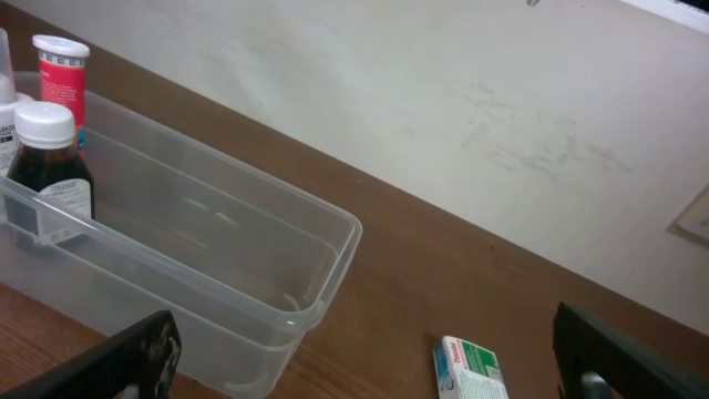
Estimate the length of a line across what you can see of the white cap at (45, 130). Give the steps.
True span ≈ 3.4 cm
Opposite edges: (45, 102), (45, 149)
Span in pixels = 149 - 102 = 47 px
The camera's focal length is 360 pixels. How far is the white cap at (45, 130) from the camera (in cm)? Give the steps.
Depth = focal length · true span / span in pixels = 360 · 3.4 / 47 = 26.0 cm
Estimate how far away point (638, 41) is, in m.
0.48
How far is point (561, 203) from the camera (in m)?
0.59
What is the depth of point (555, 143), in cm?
55.6
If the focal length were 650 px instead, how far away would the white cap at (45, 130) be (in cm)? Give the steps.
Depth = focal length · true span / span in pixels = 650 · 3.4 / 47 = 47.0 cm
